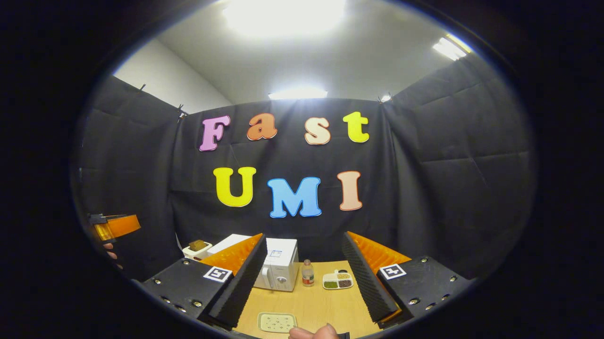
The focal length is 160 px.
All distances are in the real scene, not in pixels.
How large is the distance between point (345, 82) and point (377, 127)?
1877mm

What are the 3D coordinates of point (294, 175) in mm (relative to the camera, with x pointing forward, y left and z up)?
(944, 56, -22)

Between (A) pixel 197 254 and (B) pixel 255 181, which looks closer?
(A) pixel 197 254

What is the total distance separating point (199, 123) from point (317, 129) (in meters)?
0.98

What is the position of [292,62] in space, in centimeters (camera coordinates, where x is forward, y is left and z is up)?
(168.7, 15.6, 188.8)

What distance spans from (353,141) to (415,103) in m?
0.57

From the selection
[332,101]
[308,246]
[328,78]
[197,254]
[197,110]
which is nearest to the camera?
[197,254]

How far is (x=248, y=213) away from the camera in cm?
90.9

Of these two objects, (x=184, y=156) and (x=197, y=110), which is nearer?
(x=184, y=156)

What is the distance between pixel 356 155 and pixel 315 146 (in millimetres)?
281

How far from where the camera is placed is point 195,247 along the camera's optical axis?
1.963 feet

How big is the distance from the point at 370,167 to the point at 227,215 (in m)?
1.04

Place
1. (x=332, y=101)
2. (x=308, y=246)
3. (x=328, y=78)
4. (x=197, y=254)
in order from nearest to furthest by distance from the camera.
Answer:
(x=197, y=254) < (x=308, y=246) < (x=332, y=101) < (x=328, y=78)

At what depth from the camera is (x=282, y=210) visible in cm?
91.0

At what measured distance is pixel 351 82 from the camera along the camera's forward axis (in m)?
2.15

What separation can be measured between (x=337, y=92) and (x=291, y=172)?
2.53m

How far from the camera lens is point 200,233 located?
863 mm

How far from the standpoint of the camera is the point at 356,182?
923mm

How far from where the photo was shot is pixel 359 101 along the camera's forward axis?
1.08 meters

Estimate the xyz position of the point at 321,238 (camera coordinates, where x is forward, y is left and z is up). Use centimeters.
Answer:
(87.5, -11.5, -47.3)

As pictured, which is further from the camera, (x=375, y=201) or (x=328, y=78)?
(x=328, y=78)

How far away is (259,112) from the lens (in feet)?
3.36

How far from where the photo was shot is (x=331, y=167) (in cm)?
95.0
